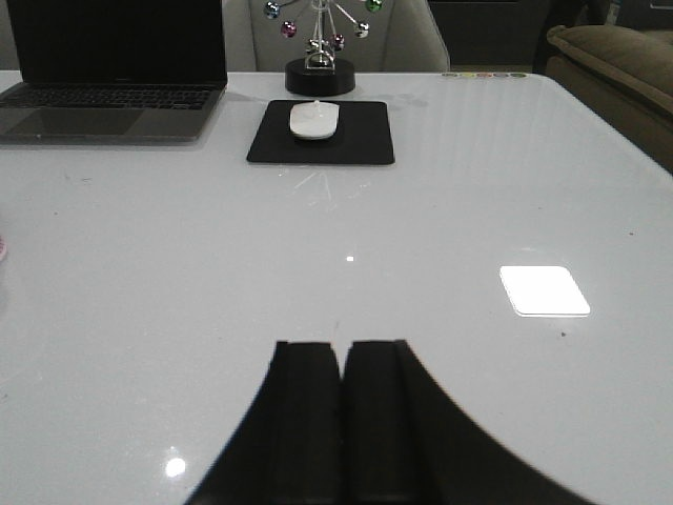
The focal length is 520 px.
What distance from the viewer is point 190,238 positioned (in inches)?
17.33

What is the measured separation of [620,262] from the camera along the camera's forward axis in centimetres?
41.6

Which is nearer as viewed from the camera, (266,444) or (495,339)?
(266,444)

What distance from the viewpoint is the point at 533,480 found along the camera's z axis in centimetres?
6.8

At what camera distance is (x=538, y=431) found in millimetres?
283

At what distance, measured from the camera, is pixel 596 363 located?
326mm

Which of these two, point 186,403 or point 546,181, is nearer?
point 186,403

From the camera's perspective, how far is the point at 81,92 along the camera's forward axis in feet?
2.392

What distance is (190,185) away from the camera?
1.709ft

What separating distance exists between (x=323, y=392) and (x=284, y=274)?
305 millimetres

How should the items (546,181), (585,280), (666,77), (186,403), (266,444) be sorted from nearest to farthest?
(266,444), (186,403), (585,280), (546,181), (666,77)

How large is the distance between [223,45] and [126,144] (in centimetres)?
24.4

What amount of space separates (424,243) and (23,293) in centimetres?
30.9

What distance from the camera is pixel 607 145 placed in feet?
2.007

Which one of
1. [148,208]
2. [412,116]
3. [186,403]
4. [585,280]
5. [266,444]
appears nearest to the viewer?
[266,444]

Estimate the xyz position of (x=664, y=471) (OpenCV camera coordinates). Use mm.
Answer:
(168, 118, 264)

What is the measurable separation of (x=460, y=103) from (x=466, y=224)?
0.331 metres

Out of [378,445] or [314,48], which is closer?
[378,445]

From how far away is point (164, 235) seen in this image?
445 millimetres

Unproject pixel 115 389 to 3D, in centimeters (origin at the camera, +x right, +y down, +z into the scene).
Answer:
(-12.8, 8.7, 30.5)

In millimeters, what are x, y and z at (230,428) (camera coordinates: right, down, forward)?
(-56, 103, 284)

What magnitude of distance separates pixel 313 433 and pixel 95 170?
53.4 cm

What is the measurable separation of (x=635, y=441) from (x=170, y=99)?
0.648 meters
